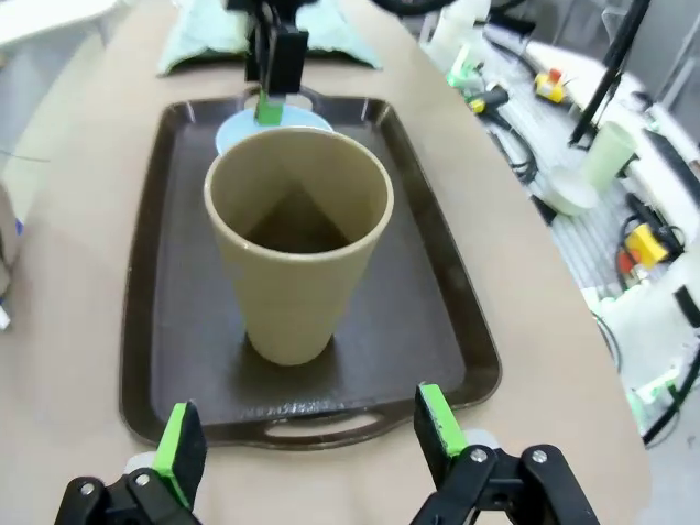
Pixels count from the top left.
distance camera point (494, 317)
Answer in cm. 35.3 centimeters
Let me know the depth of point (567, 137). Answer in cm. 87.6 centimeters
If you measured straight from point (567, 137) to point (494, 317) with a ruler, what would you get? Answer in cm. 76.4 centimeters
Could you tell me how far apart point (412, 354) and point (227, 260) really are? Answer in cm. 18.7 centimeters
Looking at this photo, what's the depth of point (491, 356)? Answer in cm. 30.0 centimeters
